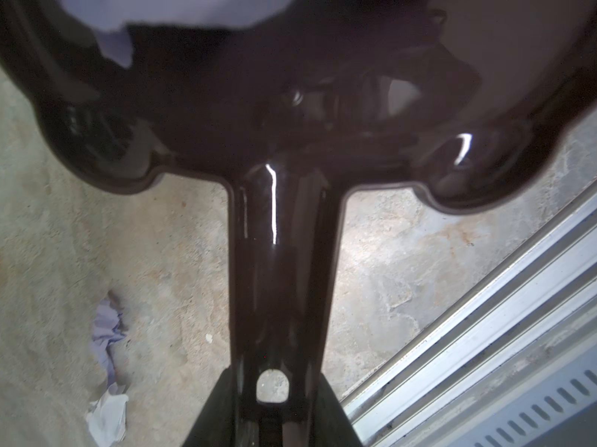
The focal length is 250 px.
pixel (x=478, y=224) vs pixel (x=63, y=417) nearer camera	Pixel (x=478, y=224).
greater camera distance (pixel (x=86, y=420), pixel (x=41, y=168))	Pixel (x=86, y=420).
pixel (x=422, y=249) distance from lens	20.3 centimetres.
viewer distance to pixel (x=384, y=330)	21.6 centimetres.
